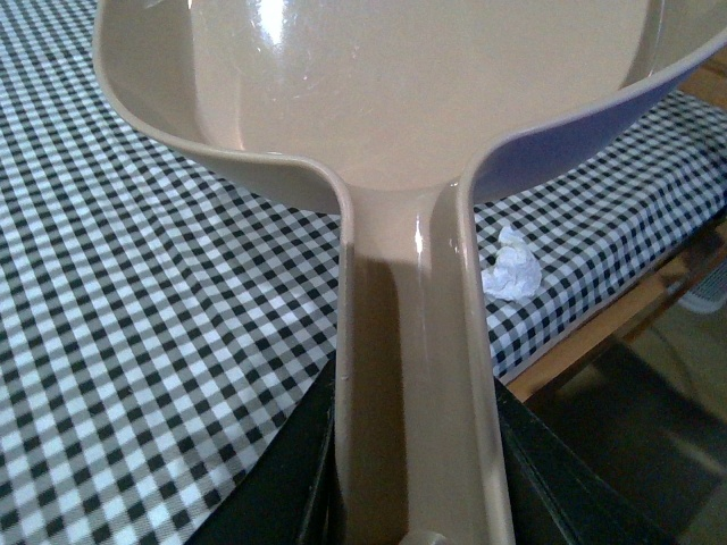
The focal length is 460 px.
Tell me whether the point at (139, 151) is closer to the camera than the point at (359, 496). Format: JSON
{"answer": false}
Say whether the beige dustpan handle seen at (410, 375) sits closer to the lens than the point at (417, 86) does. Format: JSON
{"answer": true}
Who's farther from the camera here, the point at (620, 227) or the point at (241, 309)? Format: JSON
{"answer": "point at (620, 227)"}
Determine whether the point at (315, 528) or the point at (631, 24) is closer to the camera. Format: JSON
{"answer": "point at (315, 528)"}
What's the 3D distance the point at (315, 528) to the point at (631, 24)? In inches, please. Round it. Format: JSON
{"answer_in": 8}
The beige dustpan handle seen at (410, 375) is how far from the point at (620, 227)? In inches, please. Round it. Format: JSON
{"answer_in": 17}
how far the point at (139, 151) from the point at (359, 496)
In inches, please. Round it. Format: JSON
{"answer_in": 20}
Please estimate how far the point at (241, 309) lies from the point at (417, 86). In inches, please. Round it. Format: JSON
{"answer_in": 10}
